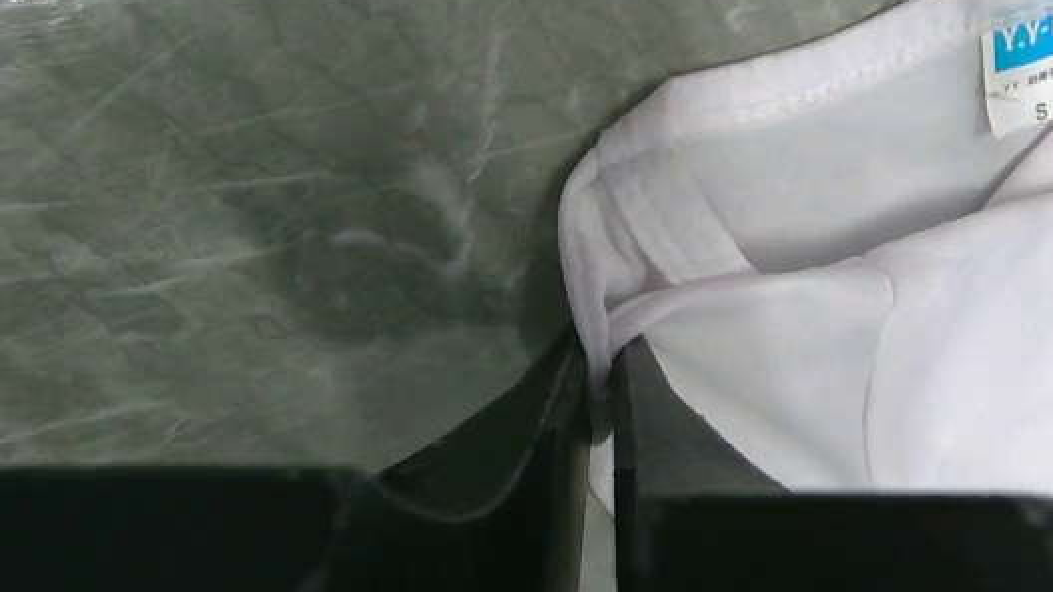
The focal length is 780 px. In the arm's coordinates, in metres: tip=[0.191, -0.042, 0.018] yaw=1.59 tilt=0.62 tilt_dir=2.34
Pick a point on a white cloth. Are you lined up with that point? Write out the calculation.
White cloth: at (902, 301)
Going straight down, the gripper lands at: (587, 321)
Error right in the picture ≈ 0.084 m
Error up in the picture ≈ -0.016 m, after correcting for the viewing angle (in raw pixels, the point is above the landing spot)
Picture right, in the arm's axes = (cos(yaw), sin(yaw)) = (cos(1.59), sin(1.59)) = (-0.019, 1.000)
Picture up, in the arm's axes = (-sin(yaw), cos(yaw)) = (-1.000, -0.019)
Move = error right * picture right + error up * picture up = 0.084 * (-0.019, 1.000) + (-0.016) * (-1.000, -0.019) = (0.014, 0.084) m
Goal = tip + move = (0.191, -0.042) + (0.014, 0.084) = (0.205, 0.042) m
Length of the move = sqrt(0.014^2 + 0.084^2) = 0.085 m
Lined up (within 0.02 m)? 0.085 >= 0.02, so no
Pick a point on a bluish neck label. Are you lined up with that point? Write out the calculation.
Bluish neck label: at (1026, 42)
Going straight down, the gripper lands at: (587, 321)
Error right in the picture ≈ 0.103 m
Error up in the picture ≈ 0.047 m
Picture right, in the arm's axes = (cos(yaw), sin(yaw)) = (cos(1.59), sin(1.59)) = (-0.019, 1.000)
Picture up, in the arm's axes = (-sin(yaw), cos(yaw)) = (-1.000, -0.019)
Move = error right * picture right + error up * picture up = 0.103 * (-0.019, 1.000) + 0.047 * (-1.000, -0.019) = (-0.049, 0.102) m
Goal = tip + move = (0.191, -0.042) + (-0.049, 0.102) = (0.142, 0.060) m
Length of the move = sqrt((-0.049)^2 + 0.102^2) = 0.113 m
Lined up (within 0.02 m)? 0.113 >= 0.02, so no
